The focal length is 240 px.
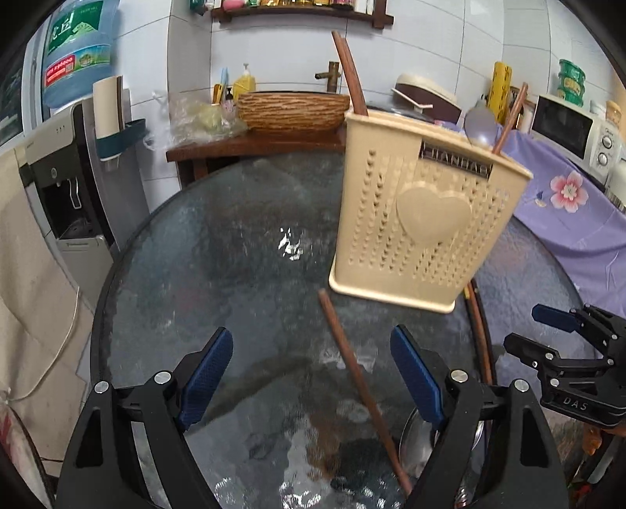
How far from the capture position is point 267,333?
19.4cm

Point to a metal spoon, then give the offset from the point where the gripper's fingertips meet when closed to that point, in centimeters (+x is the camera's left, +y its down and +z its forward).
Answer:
[415, 439], offset (-7.0, 8.5, -1.1)

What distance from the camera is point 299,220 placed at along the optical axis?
322 millimetres

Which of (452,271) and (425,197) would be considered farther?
(452,271)

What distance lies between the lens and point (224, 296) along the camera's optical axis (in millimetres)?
218

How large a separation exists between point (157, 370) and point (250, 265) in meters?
0.145

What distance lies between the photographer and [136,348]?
162 millimetres

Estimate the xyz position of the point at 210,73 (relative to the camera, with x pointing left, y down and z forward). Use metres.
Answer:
(0.459, -0.854, 0.753)

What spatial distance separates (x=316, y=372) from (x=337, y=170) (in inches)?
16.29

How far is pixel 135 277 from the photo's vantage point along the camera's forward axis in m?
0.222

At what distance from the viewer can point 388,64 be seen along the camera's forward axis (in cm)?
77.8

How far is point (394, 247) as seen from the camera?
0.595 feet

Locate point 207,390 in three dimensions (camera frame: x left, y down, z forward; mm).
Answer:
(41, 49, 78)

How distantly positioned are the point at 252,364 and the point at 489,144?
272 mm

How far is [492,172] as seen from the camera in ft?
0.383

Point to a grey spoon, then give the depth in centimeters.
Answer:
(480, 124), 14.3 centimeters

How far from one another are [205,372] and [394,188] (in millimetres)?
149

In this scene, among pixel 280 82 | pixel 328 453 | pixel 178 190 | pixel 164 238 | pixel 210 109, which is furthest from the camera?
pixel 280 82

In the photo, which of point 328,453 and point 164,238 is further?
point 164,238

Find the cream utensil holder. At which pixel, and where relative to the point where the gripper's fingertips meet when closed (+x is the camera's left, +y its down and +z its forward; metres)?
[423, 204], offset (-0.076, -0.075, 0.018)

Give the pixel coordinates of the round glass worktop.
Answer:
(219, 251)

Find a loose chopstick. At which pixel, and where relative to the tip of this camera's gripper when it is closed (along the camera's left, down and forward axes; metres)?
[360,388], offset (-0.036, 0.059, 0.030)

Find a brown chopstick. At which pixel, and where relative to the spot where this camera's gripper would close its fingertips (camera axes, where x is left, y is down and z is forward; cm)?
[348,71], offset (-3.0, -19.4, 2.0)
